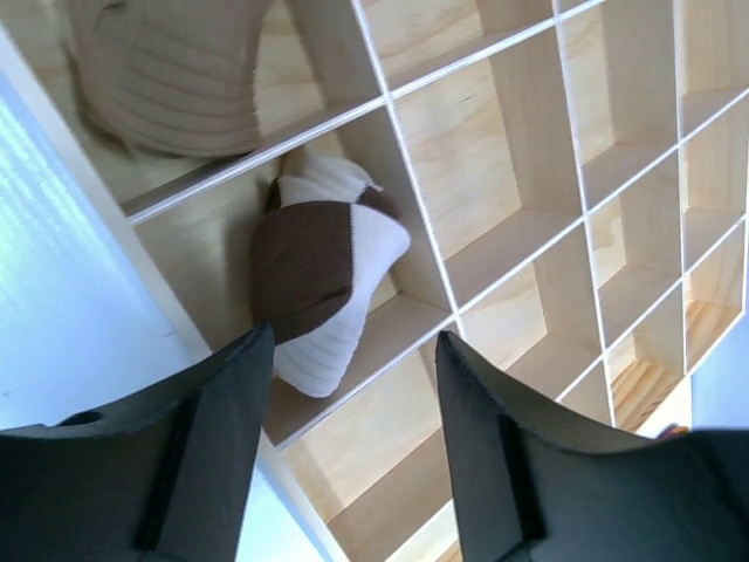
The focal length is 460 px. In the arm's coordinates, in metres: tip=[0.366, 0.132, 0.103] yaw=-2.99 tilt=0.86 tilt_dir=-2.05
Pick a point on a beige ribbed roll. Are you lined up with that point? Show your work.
Beige ribbed roll: at (165, 64)
Going straight down, the gripper lands at: (316, 318)
Gap right in the picture: about -0.045 m
Gap up in the picture: about 0.083 m
Picture right, in the arm's axes = (cos(yaw), sin(yaw)) = (cos(-2.99), sin(-2.99)) = (-0.989, -0.151)
Picture up, in the arm's axes = (-sin(yaw), cos(yaw)) = (0.151, -0.989)
Move = gap right * picture right + gap up * picture up = -0.045 * (-0.989, -0.151) + 0.083 * (0.151, -0.989) = (0.057, -0.075) m
Target = tip + move = (0.366, 0.132) + (0.057, -0.075) = (0.423, 0.057) m
Length of the move = sqrt(0.057^2 + (-0.075)^2) = 0.094 m
Lined up (within 0.02 m)? 0.094 >= 0.02, so no
